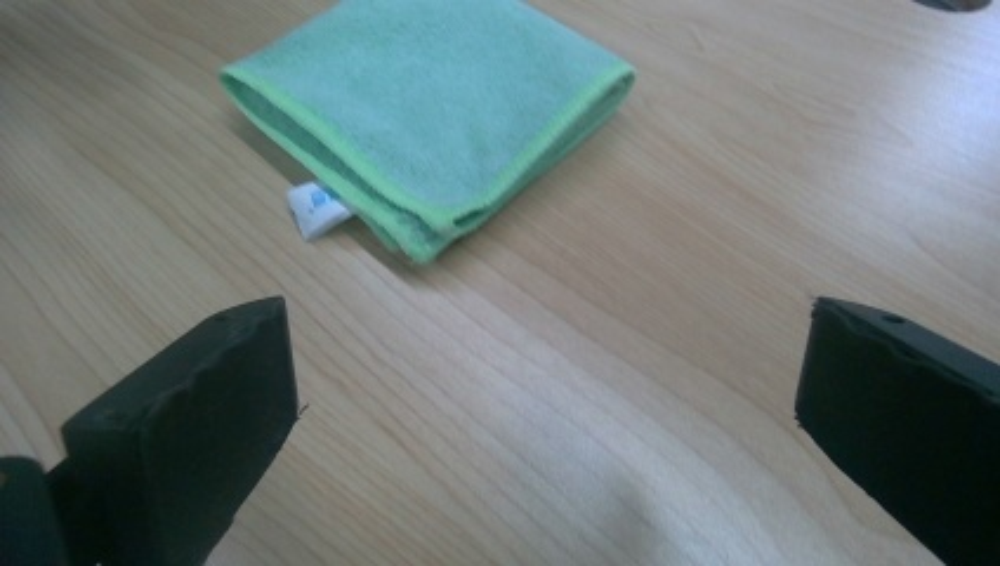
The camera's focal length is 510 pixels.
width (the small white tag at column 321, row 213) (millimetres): 18
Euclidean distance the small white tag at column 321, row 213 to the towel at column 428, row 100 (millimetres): 60
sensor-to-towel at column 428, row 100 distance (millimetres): 199
